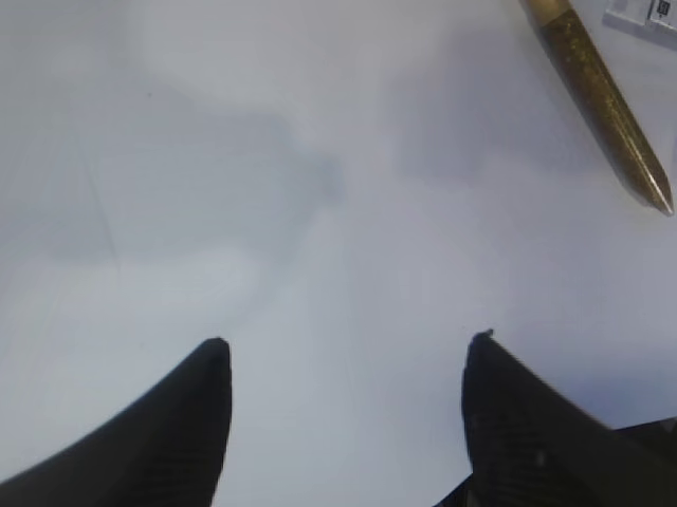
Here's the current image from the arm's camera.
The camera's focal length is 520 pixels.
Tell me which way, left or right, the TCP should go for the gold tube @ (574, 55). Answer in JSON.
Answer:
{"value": "right"}
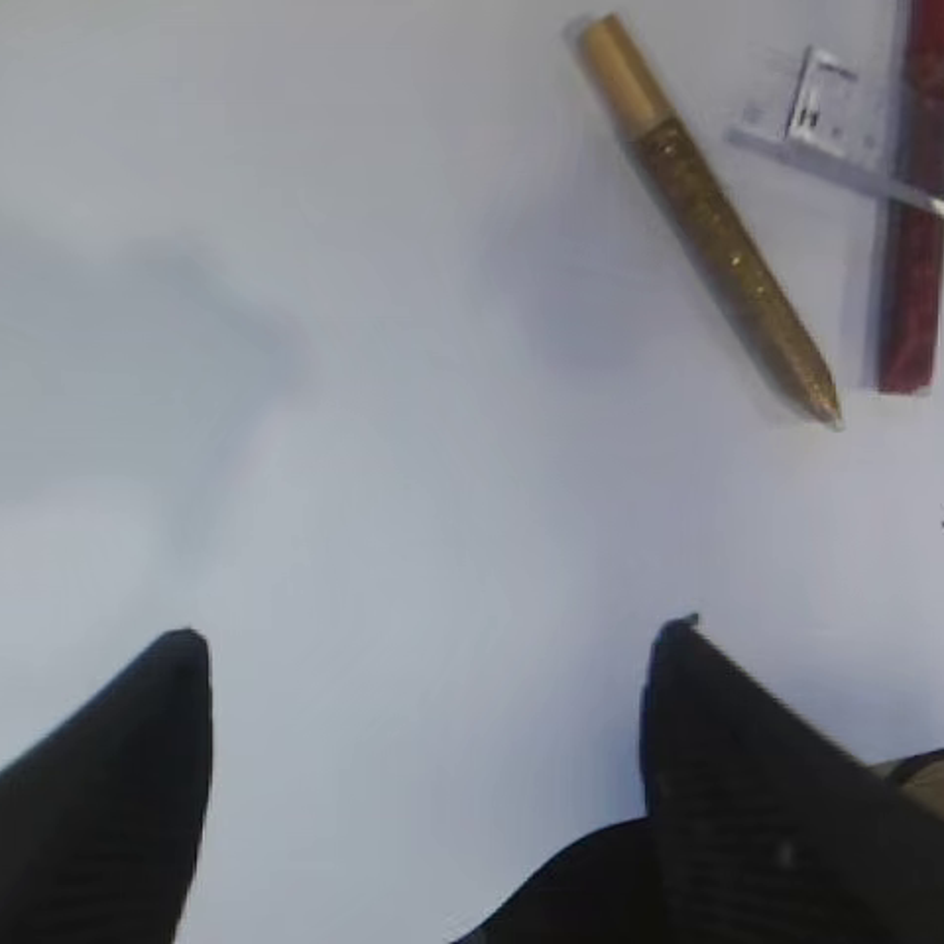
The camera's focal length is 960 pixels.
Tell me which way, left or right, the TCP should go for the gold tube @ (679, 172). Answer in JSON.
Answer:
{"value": "right"}
